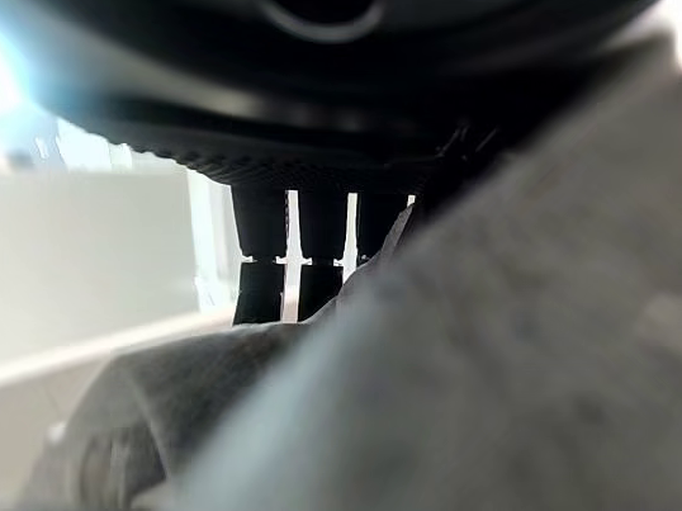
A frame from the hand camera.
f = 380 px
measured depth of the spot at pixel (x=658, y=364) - 5.9 centimetres
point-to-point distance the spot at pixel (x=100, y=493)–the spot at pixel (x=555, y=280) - 8.2 centimetres
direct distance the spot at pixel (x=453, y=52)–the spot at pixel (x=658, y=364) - 5.9 centimetres
